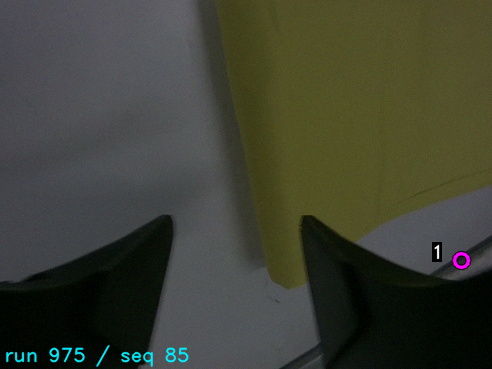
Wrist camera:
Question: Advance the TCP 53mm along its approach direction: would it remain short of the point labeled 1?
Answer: Yes

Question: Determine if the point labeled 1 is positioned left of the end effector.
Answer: No

